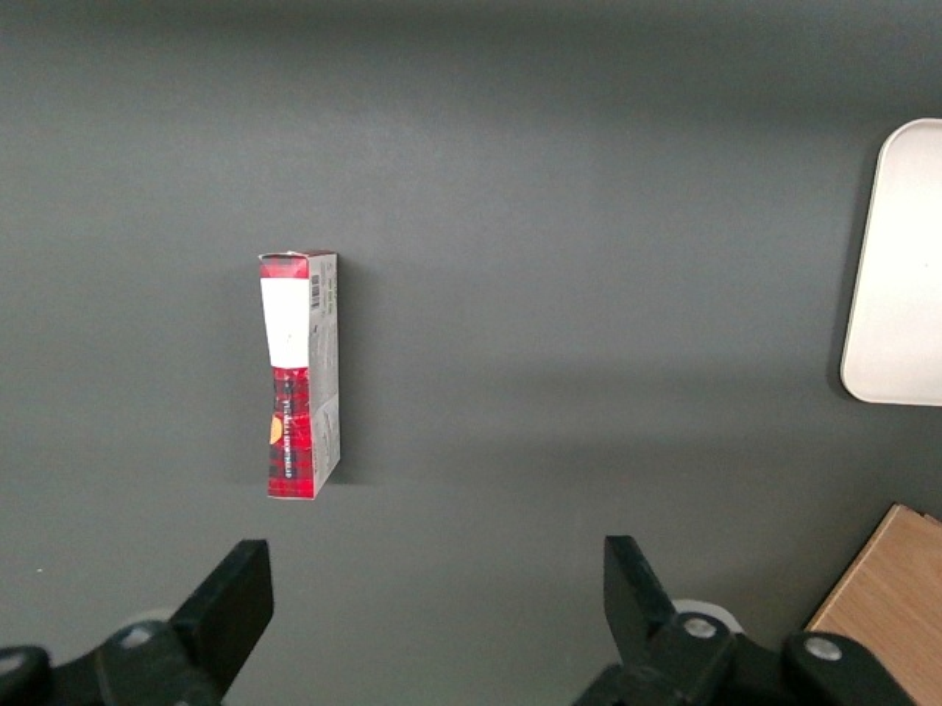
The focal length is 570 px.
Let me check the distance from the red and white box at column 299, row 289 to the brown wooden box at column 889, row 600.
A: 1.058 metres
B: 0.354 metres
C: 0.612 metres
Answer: C
